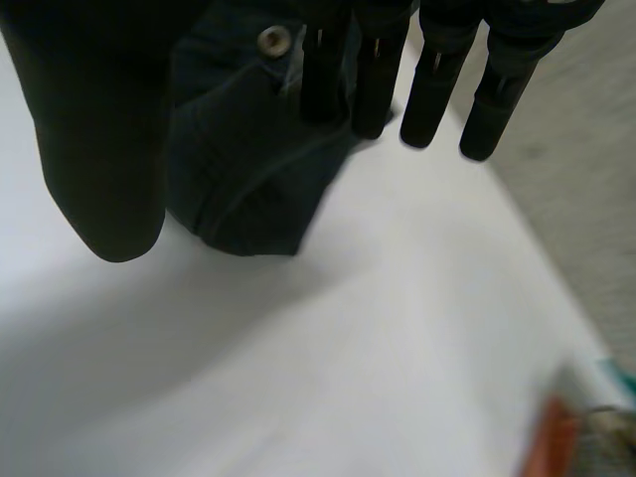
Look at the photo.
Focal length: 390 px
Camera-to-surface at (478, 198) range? About 53.5 cm.
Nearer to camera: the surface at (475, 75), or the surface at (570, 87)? The surface at (570, 87).
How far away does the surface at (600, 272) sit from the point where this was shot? About 56.1 cm.
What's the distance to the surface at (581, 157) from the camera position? About 57.1 cm.
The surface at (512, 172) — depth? About 64.1 cm.
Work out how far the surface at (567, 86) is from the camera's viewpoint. About 57.0 cm.
